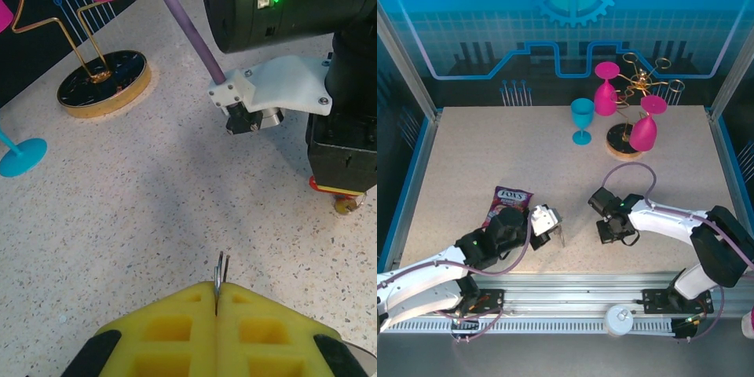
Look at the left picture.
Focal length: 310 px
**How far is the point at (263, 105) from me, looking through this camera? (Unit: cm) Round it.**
I'd estimate 19 centimetres.

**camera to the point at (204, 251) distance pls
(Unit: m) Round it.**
I'd say 0.28 metres.

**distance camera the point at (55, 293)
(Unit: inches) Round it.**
Estimated at 12 inches.

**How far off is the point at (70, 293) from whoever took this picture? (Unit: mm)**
Approximately 295 millimetres.

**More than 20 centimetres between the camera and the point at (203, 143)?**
Yes

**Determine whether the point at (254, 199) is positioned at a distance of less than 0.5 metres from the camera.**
Yes

